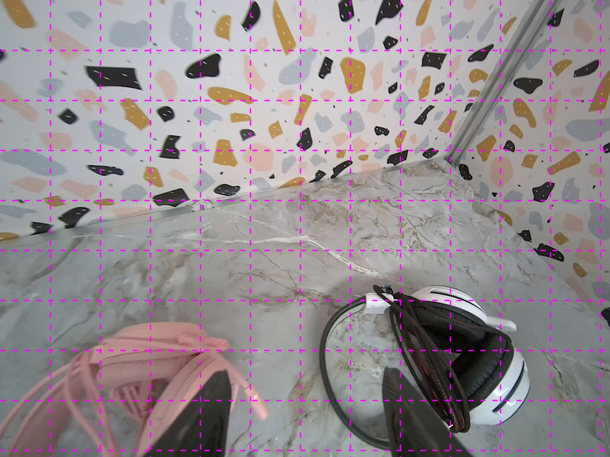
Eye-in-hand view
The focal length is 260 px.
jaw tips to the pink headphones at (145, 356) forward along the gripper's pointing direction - 108 mm
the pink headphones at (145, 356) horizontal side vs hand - Left
